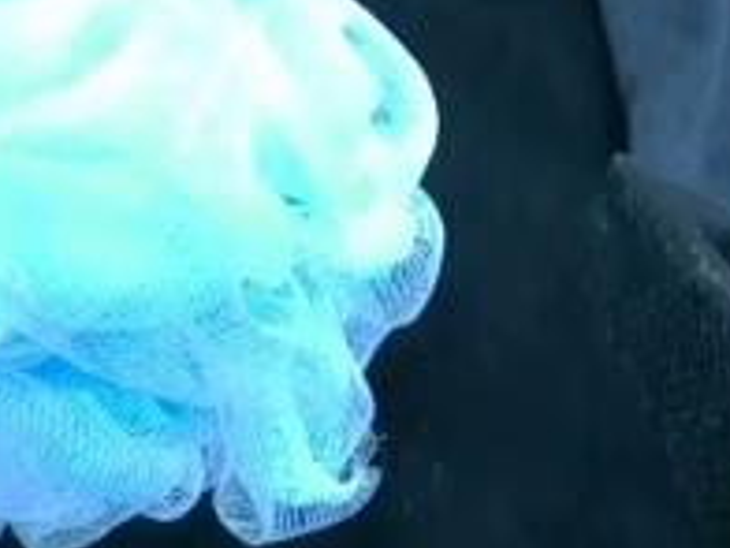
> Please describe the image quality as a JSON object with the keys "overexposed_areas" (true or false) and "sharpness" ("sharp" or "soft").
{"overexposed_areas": true, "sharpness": "soft"}
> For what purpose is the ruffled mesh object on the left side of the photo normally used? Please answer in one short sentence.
It is normally used to lather soap and scrub the body while bathing.
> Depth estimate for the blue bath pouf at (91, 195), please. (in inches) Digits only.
7.5
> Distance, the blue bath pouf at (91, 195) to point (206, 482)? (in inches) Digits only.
2.4
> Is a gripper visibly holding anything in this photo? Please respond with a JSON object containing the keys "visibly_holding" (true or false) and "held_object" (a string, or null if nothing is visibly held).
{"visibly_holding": false, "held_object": null}
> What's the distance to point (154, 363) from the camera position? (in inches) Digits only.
7.9
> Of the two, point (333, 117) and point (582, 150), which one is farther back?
point (582, 150)
